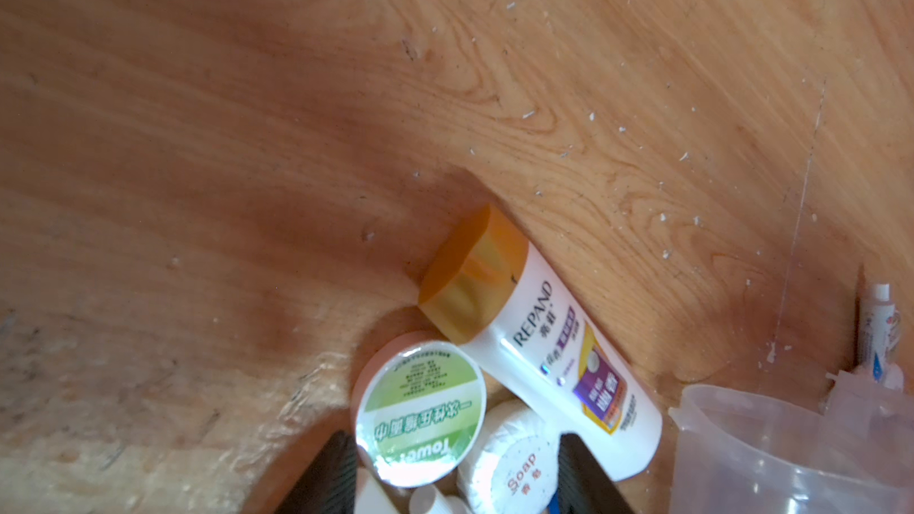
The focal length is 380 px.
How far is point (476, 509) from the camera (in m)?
0.14
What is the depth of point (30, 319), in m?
0.09
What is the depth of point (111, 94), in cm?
9.0
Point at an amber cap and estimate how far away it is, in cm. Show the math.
Location: (476, 268)
Endpoints: (435, 324), (513, 223)
Size in the image = sqrt((513 - 435)^2 + (324 - 223)^2) = 128 px
True size: about 3.8 cm
Distance = focal length * true size / size in the image = 380 * 3.8 / 128 = 11.3 cm
